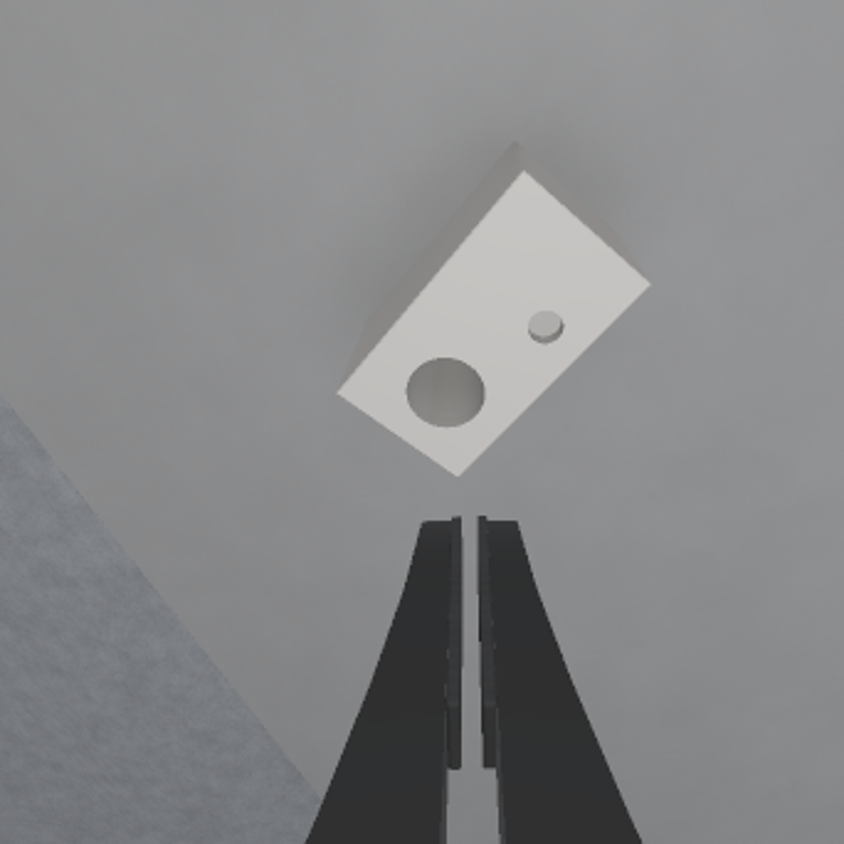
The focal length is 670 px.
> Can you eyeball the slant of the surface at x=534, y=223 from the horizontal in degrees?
Approximately 0°
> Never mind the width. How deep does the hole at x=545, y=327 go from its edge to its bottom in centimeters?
Approximately 0.6 centimetres
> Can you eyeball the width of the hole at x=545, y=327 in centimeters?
Approximately 1.1 centimetres
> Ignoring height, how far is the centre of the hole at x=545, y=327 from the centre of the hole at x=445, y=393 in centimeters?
Approximately 4.0 centimetres
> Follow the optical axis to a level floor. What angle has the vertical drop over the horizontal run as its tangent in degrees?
Approximately 59°
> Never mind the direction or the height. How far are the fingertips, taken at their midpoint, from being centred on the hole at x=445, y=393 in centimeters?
Approximately 3.0 centimetres
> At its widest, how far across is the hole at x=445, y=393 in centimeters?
Approximately 2.7 centimetres
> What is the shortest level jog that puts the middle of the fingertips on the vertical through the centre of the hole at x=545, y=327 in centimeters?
Approximately 2.2 centimetres
